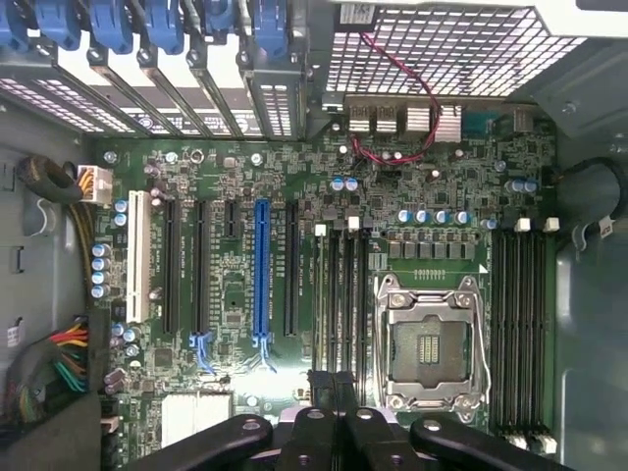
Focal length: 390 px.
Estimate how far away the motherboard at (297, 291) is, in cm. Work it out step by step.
Real size ~ 28.0 cm
Opposite edges: (96, 301), (493, 282)
Size in the image = sqrt((493 - 96)**2 + (301 - 282)**2) = 397 px
Distance from the camera = focal length * real size / size in the image = 390 * 28.0 / 397 = 27.5 cm
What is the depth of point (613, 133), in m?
0.216
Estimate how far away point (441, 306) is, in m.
0.267
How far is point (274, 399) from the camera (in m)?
0.269
